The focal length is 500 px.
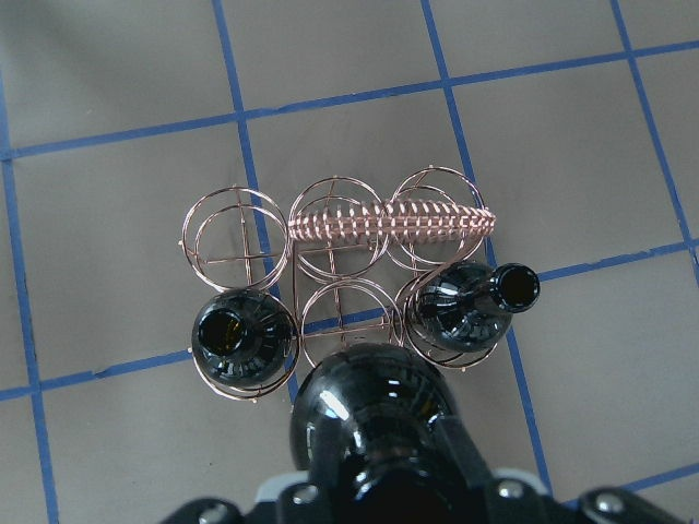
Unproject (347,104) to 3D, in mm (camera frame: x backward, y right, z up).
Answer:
(-562, -9, 172)

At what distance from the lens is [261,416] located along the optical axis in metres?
0.508

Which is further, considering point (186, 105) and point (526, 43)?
point (526, 43)

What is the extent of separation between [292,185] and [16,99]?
300 millimetres

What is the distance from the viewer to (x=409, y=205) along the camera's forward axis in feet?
0.717

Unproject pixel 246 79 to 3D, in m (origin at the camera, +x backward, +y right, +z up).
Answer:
(-0.554, -0.120, 0.198)

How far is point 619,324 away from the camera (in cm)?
56.0

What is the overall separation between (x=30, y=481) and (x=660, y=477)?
25.33 inches

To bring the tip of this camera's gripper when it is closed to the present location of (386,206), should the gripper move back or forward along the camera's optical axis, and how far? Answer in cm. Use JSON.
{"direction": "forward", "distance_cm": 5.8}

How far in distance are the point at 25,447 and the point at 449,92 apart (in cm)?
57.2

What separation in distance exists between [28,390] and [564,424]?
1.788 ft

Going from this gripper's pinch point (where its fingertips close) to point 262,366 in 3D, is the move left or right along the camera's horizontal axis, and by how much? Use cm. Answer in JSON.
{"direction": "left", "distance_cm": 7.6}

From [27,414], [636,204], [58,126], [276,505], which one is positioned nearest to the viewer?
[276,505]

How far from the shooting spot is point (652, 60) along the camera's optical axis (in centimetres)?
61.0

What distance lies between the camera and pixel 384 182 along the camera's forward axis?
0.554 meters

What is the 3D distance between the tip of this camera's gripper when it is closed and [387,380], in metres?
0.034

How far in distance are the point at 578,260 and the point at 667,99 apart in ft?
0.770

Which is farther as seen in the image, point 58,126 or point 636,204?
point 636,204

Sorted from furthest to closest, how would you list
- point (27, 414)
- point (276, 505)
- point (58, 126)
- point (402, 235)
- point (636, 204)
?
point (636, 204) > point (58, 126) > point (27, 414) > point (402, 235) > point (276, 505)

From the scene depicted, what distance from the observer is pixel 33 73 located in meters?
0.530

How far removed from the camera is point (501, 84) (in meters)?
0.584

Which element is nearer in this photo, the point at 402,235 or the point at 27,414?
the point at 402,235

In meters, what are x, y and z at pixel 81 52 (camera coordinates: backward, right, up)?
(-0.539, -0.294, 0.221)

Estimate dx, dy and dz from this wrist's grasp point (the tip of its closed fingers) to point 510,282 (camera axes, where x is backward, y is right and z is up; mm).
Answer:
(-135, 79, 46)

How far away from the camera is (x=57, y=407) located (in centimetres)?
48.9

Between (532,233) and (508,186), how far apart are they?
0.059 meters

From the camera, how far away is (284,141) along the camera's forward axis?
549 mm
